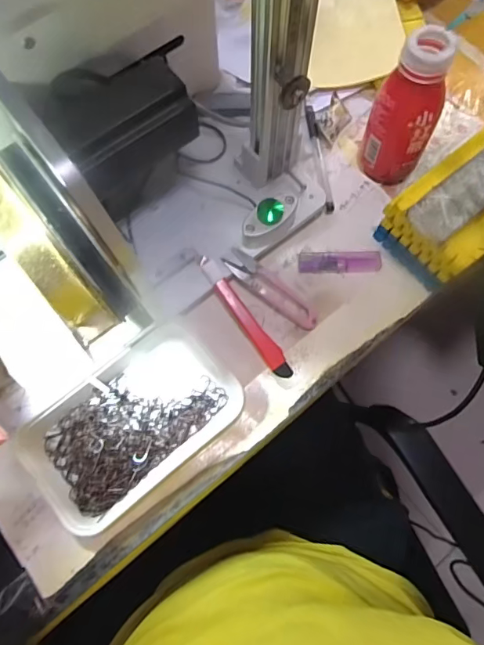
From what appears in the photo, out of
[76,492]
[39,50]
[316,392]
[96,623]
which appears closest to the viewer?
[39,50]

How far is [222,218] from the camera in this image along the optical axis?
439 mm

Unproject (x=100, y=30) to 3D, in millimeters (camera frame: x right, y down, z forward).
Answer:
(-107, -220, 343)

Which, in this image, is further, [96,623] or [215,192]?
[96,623]

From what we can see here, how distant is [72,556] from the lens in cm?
36.8

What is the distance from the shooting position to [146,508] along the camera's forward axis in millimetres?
375

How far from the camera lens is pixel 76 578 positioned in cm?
36.2

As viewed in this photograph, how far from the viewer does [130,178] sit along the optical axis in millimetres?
418

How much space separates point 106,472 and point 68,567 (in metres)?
0.081

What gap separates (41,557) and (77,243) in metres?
0.280

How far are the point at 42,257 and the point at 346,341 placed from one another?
0.276 m

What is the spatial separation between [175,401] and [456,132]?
0.410 metres

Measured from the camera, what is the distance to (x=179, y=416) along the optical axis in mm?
394

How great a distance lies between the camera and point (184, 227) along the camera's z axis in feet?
1.429

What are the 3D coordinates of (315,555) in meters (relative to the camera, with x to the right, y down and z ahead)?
(0.076, 0.240, 0.469)

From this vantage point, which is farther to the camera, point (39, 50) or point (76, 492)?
point (76, 492)

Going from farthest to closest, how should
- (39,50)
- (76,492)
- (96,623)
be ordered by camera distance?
(96,623) → (76,492) → (39,50)

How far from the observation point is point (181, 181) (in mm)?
446

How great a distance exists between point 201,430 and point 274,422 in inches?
2.52

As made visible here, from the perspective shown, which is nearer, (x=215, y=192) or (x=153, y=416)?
(x=153, y=416)

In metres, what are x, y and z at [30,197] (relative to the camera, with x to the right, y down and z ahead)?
(-0.104, -0.062, 0.224)

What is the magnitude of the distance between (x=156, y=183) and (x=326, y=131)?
184mm

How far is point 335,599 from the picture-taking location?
386 millimetres
